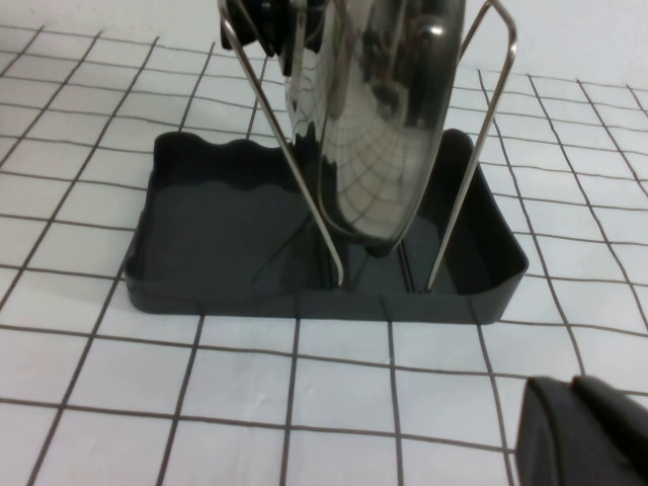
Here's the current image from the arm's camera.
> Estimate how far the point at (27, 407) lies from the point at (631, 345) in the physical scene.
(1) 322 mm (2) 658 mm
1
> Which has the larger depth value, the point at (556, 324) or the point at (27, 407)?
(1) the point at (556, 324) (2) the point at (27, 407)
1
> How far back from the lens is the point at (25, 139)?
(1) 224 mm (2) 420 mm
2
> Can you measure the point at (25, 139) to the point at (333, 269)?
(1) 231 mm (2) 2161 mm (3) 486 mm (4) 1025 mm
1
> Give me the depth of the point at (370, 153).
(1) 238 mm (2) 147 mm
1
